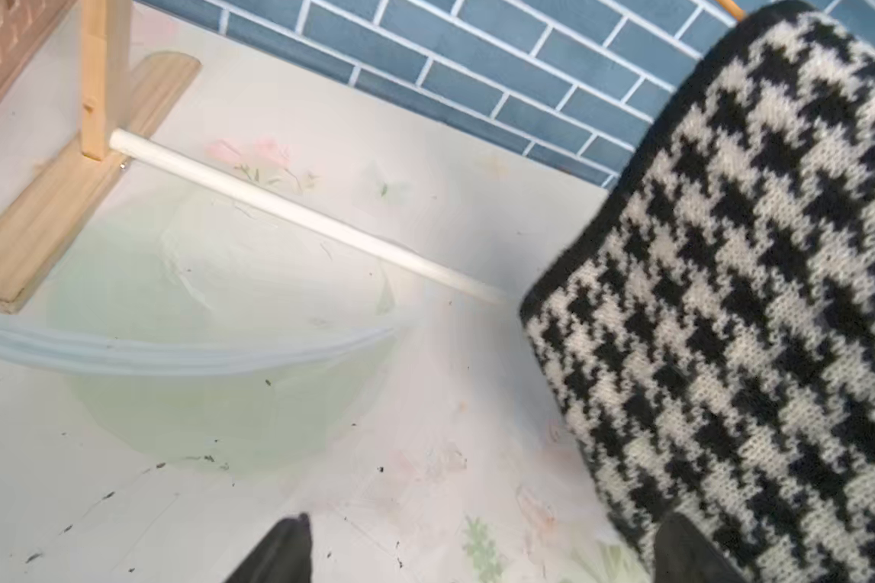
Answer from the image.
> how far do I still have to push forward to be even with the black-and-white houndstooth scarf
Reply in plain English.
About 75 mm.
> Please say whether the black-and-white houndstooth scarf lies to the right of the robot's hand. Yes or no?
yes
